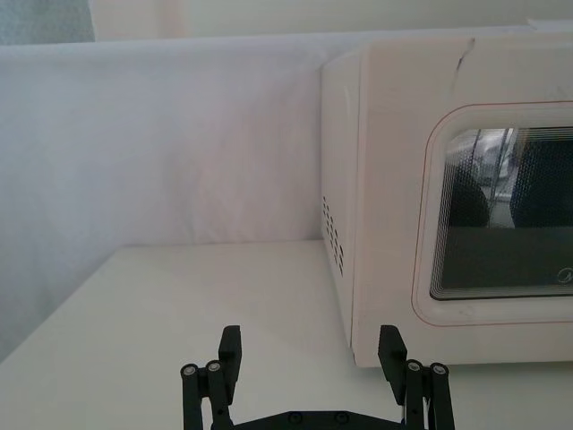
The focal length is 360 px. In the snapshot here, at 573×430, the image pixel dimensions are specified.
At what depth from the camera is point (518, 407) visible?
27.6cm

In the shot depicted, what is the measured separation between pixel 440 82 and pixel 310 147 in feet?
1.02

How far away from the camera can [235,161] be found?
1.695ft

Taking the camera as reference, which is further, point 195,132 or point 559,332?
point 195,132

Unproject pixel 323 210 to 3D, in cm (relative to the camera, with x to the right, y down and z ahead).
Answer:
(4.9, -0.6, 51.2)

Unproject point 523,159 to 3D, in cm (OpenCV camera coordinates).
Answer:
(15.3, -3.6, 23.1)

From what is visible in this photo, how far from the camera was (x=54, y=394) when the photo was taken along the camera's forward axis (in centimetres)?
29.5

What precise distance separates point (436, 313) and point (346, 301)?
2.94 inches

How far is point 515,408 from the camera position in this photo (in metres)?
0.28

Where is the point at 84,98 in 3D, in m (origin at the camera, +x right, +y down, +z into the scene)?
(-0.282, -0.161, 0.484)

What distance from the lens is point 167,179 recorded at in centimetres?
52.4

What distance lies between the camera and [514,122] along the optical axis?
216mm

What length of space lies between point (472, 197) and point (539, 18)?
52.7 cm

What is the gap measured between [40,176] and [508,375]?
0.63 m

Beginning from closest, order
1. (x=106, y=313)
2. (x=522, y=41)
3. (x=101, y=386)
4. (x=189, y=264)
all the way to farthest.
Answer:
(x=522, y=41), (x=101, y=386), (x=106, y=313), (x=189, y=264)

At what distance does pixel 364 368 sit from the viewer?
12.45 inches

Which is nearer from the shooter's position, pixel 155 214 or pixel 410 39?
pixel 410 39

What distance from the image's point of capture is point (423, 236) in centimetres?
24.3

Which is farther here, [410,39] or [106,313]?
[106,313]

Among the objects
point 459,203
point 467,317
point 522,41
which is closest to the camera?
point 522,41

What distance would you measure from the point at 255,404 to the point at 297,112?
14.34 inches

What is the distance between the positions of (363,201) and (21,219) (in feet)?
1.80

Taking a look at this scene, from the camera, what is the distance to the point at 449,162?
0.745ft
